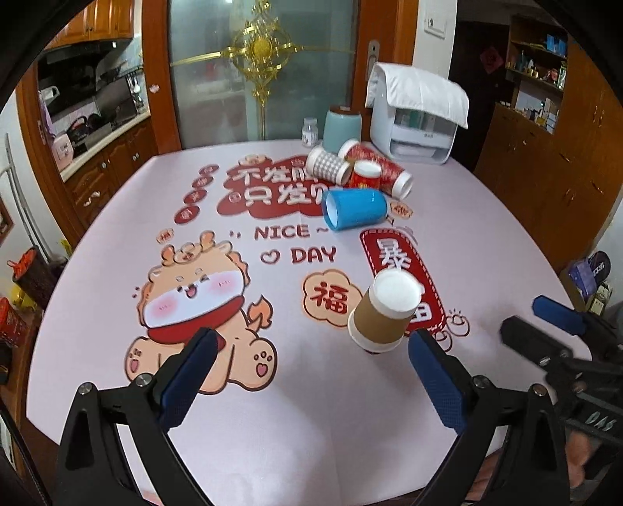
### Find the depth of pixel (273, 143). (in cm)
70.2 cm

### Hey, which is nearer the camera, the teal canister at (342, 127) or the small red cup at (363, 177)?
the small red cup

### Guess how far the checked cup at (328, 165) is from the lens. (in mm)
491 mm

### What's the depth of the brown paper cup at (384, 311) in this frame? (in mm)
224 mm

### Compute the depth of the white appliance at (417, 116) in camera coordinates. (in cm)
56.8 cm

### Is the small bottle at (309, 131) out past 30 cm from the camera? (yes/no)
yes

